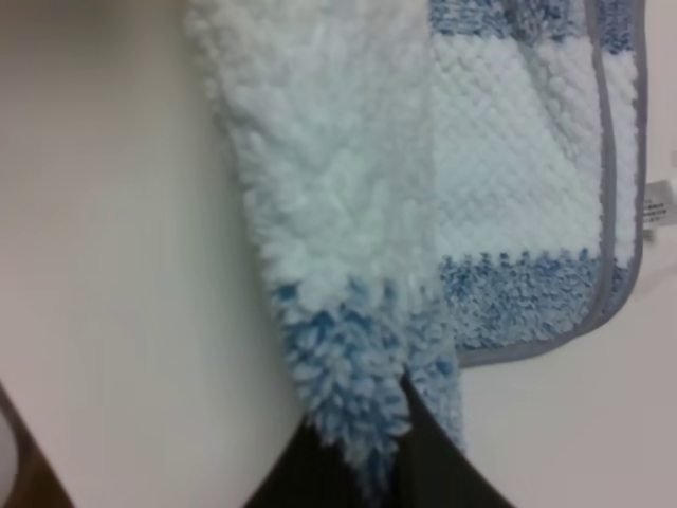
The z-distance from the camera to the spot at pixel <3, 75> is 9 in.
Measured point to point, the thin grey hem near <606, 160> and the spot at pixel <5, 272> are 10 in apart.
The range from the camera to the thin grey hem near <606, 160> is 11 in.
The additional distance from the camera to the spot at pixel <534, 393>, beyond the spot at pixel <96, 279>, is 2 in.
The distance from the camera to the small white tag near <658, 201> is 11 in.
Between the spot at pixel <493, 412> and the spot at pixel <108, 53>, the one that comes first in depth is the spot at pixel <108, 53>.
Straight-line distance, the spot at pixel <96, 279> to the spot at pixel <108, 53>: 3 in.
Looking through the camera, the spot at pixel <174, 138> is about 10 in away.
